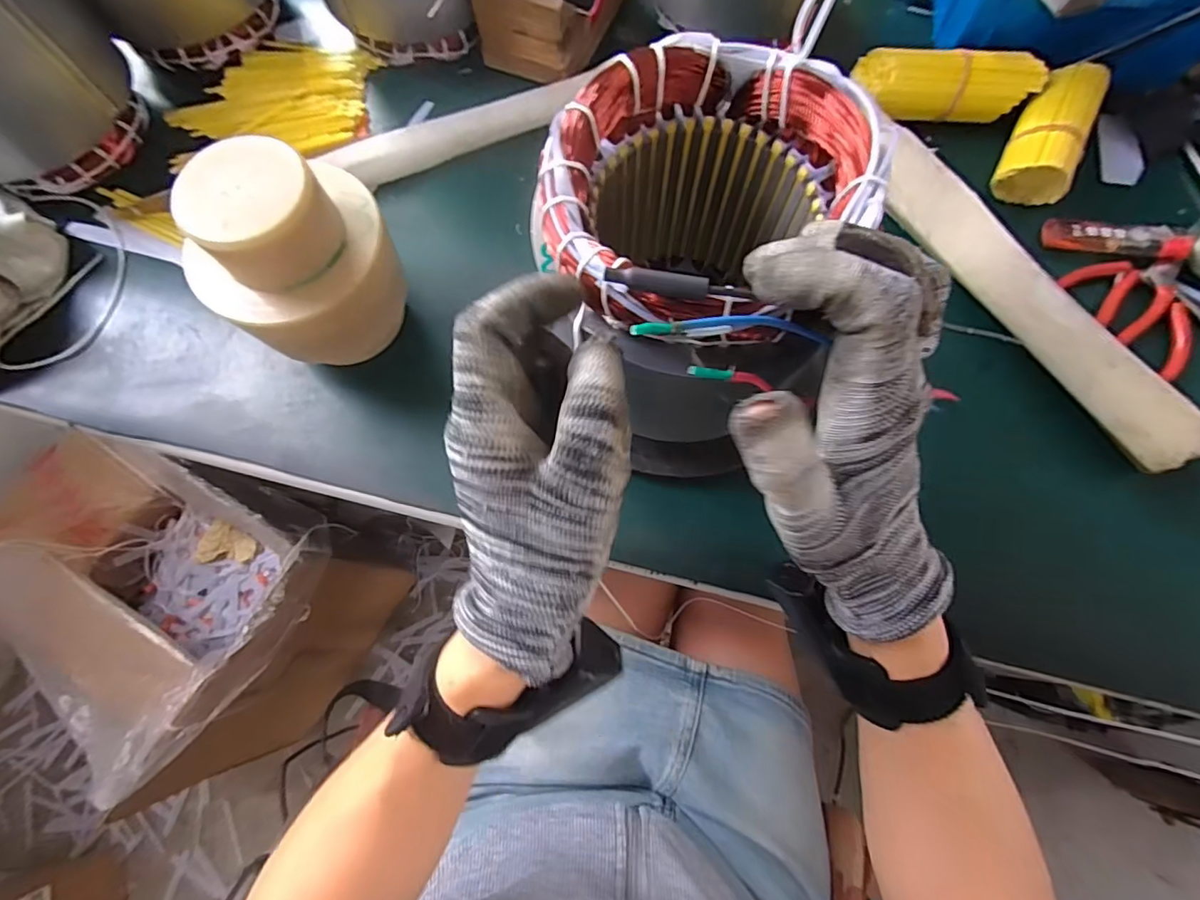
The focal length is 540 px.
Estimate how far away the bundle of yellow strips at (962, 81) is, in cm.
41.8
